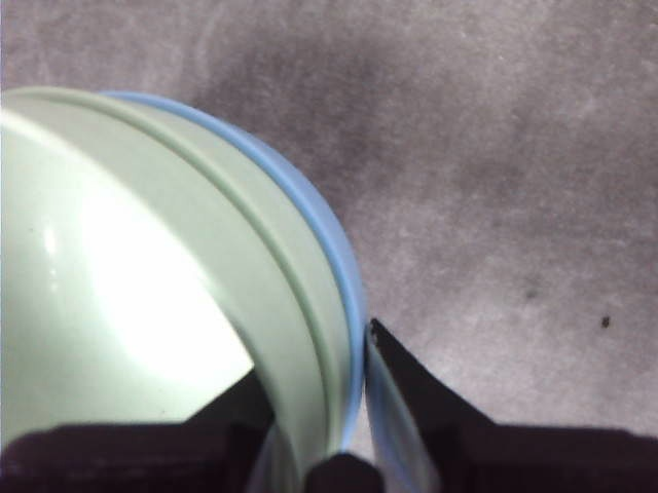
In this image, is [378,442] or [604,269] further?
[604,269]

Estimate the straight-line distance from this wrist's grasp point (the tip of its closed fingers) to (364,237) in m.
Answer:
0.051

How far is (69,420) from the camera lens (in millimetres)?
147

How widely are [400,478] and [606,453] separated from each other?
4.0 cm

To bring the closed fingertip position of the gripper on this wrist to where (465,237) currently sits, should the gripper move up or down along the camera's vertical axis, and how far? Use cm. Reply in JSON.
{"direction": "up", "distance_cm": 2.8}

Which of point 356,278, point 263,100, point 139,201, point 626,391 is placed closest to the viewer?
point 139,201

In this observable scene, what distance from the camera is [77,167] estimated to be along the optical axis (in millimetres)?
73

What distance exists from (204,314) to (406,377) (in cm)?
7.6

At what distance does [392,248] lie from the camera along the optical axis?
0.563 ft

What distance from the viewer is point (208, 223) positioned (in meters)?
0.081

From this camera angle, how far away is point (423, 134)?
0.537 feet

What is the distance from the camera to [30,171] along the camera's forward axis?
12.5cm

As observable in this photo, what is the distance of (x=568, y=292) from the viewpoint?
0.155 metres

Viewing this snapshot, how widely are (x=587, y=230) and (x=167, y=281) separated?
0.136 metres

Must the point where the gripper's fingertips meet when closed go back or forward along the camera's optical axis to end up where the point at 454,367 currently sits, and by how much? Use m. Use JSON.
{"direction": "forward", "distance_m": 0.036}

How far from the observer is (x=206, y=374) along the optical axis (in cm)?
15.1

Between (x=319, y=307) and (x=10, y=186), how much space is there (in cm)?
9.4

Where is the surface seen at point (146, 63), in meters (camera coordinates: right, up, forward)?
(-0.079, 0.076, 0.194)

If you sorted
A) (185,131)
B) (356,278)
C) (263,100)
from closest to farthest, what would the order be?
(185,131) → (356,278) → (263,100)

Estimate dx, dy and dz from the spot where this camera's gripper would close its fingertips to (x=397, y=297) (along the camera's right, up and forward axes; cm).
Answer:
(2.3, 0.6, 3.9)

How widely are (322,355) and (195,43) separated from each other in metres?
0.147

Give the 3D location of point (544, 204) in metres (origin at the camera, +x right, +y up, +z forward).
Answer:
(0.068, 0.013, 0.154)

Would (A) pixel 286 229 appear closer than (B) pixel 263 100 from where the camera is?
Yes

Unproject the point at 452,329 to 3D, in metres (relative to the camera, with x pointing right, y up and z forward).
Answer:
(0.042, -0.031, 0.168)

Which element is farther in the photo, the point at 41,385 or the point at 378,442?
the point at 41,385

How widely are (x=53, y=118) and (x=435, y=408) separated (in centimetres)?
8.4

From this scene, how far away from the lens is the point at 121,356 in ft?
0.504
